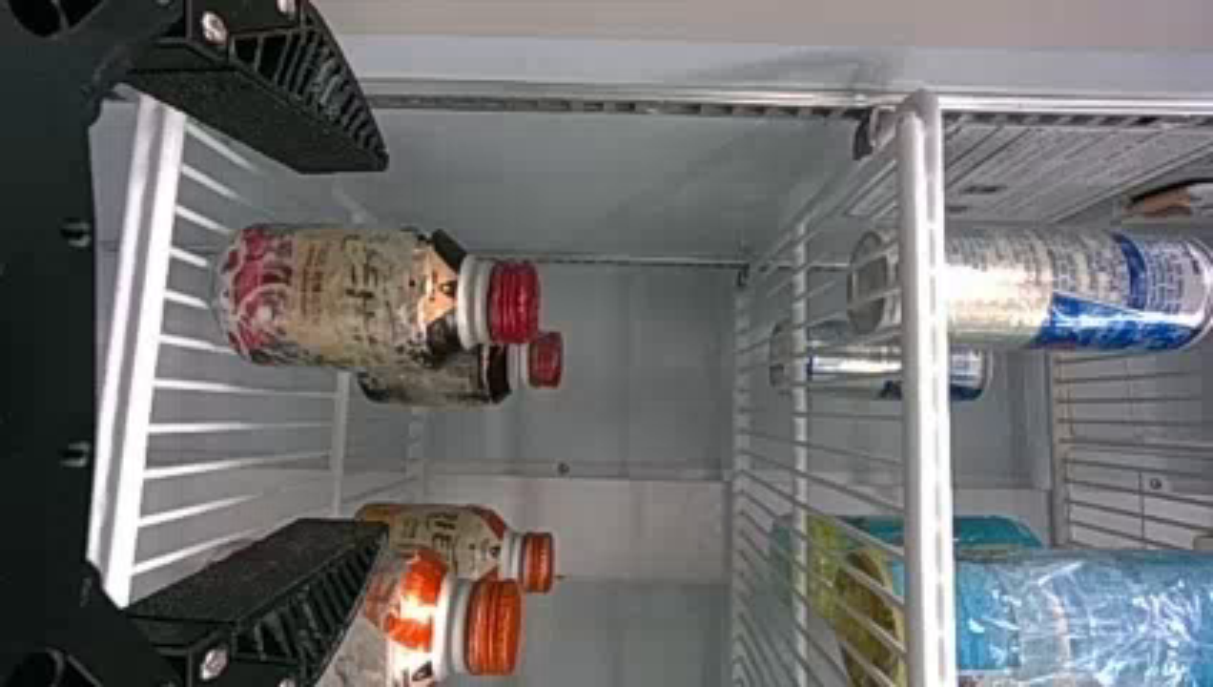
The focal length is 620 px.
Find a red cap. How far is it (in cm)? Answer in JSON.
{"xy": [516, 276], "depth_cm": 26.8}
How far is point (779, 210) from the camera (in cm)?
40.0
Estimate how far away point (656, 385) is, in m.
0.56
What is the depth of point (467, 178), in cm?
36.2
